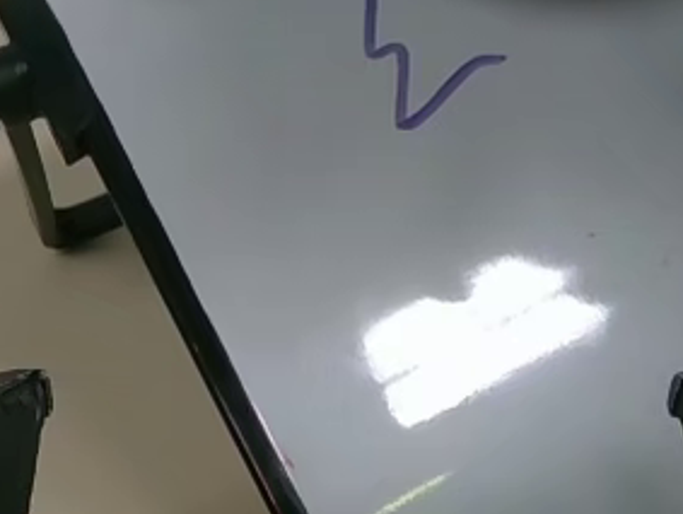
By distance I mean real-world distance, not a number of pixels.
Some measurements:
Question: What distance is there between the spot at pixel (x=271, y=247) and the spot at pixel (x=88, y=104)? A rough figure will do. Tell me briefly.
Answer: It's about 4cm.

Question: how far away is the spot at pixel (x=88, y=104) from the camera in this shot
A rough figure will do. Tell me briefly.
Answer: The depth is 18cm.

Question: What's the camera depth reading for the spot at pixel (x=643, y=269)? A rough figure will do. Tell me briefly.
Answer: Close to 17cm.

